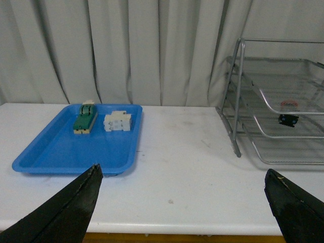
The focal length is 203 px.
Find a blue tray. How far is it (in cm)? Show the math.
Pixel: (76, 147)
Edges: (35, 138), (138, 140)
Size in the image = √((138 − 35)² + (140 − 138)²) = 103 px
True size ≈ 27.1 cm
Depth = focal length × true size ÷ size in the image = 203 × 27.1 ÷ 103 = 53.4 cm
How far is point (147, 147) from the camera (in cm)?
54.5
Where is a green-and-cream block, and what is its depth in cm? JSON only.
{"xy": [85, 120], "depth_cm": 60.8}
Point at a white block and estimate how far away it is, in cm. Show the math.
Pixel: (117, 122)
Edges: (104, 121), (130, 120)
Size in the image = √((130 − 104)² + (121 − 120)²) = 26 px
True size ≈ 7.8 cm
Depth = focal length × true size ÷ size in the image = 203 × 7.8 ÷ 26 = 60.9 cm
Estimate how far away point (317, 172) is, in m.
0.480
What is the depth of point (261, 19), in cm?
59.0
